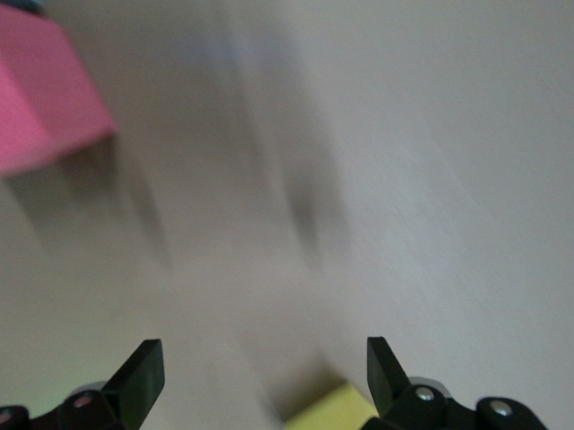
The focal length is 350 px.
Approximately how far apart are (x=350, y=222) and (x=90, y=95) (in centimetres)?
16.4

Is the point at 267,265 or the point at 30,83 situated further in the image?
the point at 267,265

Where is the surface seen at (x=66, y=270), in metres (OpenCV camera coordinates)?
(-0.148, 0.036, 0.229)

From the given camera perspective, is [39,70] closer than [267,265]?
Yes

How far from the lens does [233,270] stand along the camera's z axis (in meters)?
0.223

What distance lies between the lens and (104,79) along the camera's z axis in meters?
0.194

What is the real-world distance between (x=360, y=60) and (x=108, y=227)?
180 mm

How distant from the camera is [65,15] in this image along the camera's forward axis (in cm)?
18.5

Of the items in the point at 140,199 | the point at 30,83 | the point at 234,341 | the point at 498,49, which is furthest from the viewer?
the point at 234,341

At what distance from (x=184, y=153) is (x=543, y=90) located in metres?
0.201

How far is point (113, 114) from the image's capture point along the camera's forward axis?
0.652ft

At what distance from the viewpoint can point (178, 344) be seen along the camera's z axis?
0.241 metres

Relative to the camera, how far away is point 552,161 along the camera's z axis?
7.65 inches

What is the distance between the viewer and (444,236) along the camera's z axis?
20.9 centimetres

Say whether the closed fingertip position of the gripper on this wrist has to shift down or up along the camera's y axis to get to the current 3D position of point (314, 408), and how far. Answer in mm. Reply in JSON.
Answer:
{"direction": "down", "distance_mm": 80}

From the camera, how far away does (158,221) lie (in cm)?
21.6

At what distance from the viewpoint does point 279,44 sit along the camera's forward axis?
18.3 cm

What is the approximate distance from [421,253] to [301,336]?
0.096 m

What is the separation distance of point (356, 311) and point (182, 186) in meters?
0.136

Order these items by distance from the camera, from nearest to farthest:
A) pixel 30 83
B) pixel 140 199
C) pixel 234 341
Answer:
pixel 30 83, pixel 140 199, pixel 234 341

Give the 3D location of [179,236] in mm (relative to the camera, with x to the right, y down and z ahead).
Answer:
(-68, 12, 217)

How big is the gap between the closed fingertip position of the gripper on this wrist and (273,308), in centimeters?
6.5

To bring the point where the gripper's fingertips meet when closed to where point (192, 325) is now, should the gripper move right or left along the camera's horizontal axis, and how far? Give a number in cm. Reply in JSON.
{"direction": "left", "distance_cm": 5.5}

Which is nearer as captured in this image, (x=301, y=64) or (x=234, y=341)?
(x=301, y=64)

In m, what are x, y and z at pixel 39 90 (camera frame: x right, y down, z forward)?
(-0.110, -0.055, 0.151)

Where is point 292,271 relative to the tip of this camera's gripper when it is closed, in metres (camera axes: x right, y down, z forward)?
(0.013, -0.024, 0.057)

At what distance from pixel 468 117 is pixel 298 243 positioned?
0.120m
